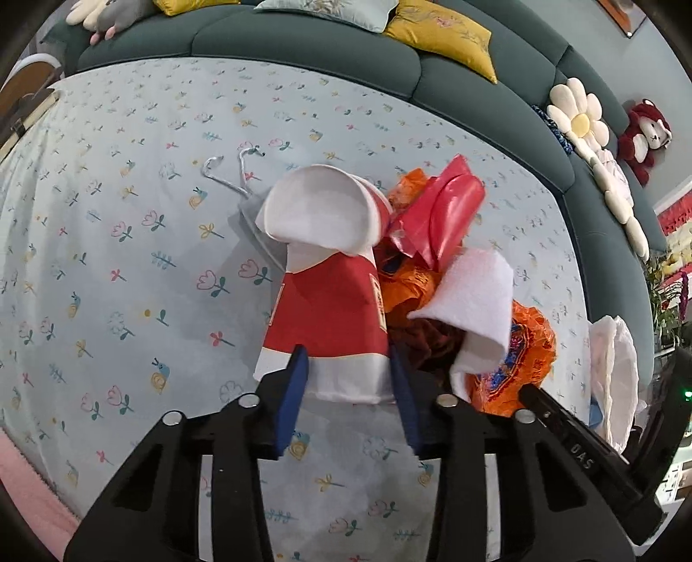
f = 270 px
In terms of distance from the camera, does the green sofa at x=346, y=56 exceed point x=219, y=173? Yes.
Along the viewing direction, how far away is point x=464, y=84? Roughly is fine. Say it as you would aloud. Fifty-eight centimetres.
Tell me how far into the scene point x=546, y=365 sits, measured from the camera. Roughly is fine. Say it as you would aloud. Sixteen centimetres.
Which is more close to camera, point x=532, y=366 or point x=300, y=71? Point x=532, y=366.
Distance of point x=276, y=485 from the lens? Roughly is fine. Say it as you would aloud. Thirteen centimetres.
